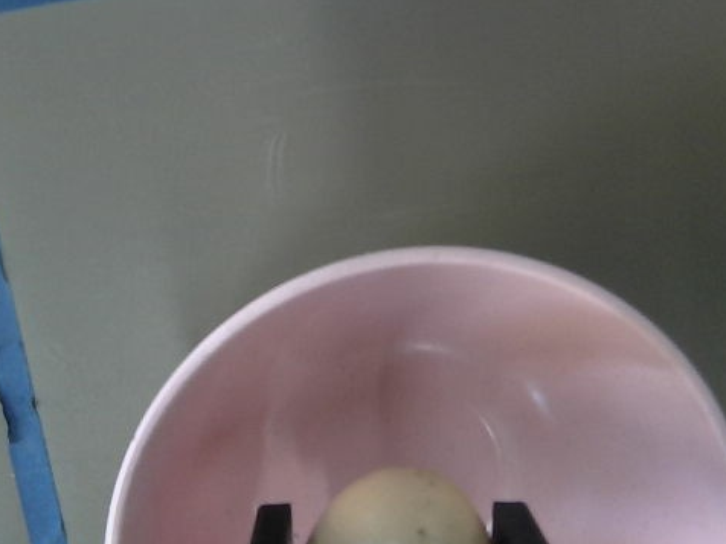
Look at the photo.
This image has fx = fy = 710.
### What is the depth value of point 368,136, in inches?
7.5 in.

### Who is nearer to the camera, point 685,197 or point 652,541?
Should be point 652,541.

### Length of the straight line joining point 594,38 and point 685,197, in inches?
2.0 in

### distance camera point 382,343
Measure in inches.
Around 7.1 in.

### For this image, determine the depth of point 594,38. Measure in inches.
7.6 in.

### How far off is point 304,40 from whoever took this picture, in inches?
The camera is 7.4 in from point 304,40.

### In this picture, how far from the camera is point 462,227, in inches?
7.6 in or so.

